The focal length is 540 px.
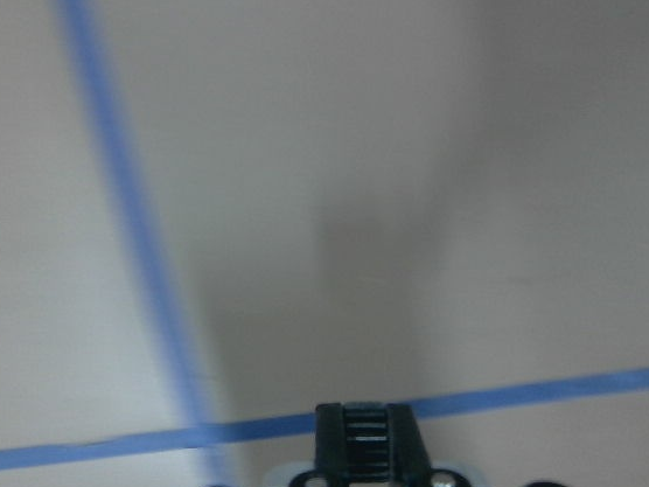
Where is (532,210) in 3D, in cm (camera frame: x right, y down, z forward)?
(9.5, -1.5, 24.8)

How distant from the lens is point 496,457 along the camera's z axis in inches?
10.88

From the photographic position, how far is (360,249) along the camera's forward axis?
10.03 inches

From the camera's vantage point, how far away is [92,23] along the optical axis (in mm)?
237

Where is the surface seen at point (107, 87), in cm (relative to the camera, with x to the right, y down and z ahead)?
(-9.7, -7.0, 24.3)

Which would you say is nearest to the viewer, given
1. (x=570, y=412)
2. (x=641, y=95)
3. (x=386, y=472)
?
(x=386, y=472)

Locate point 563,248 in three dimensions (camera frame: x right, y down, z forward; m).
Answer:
(0.110, 0.002, 0.251)

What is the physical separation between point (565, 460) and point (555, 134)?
16.4cm

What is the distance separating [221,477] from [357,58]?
8.69 inches

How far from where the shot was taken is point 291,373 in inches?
10.65

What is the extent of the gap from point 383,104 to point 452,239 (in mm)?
70

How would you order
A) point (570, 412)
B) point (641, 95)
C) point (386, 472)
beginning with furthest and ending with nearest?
1. point (570, 412)
2. point (641, 95)
3. point (386, 472)

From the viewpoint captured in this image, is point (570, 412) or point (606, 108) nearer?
point (606, 108)

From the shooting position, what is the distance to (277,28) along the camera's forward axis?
9.22 inches

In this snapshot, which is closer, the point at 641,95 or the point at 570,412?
the point at 641,95

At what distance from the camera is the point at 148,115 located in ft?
0.803

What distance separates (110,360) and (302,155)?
0.142 meters

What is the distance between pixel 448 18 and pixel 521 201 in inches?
3.41

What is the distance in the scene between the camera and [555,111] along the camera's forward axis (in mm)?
237

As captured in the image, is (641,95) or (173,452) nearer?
(641,95)

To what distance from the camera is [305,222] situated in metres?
0.253

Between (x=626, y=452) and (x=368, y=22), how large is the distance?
244 millimetres

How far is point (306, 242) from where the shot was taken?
0.837ft
